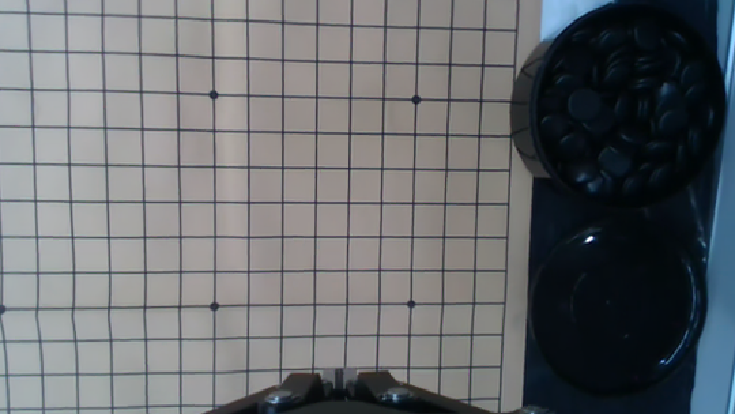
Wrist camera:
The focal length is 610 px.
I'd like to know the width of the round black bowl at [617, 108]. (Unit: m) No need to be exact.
Approx. 0.13 metres
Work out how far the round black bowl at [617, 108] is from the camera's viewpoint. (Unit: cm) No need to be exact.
Approx. 39 centimetres
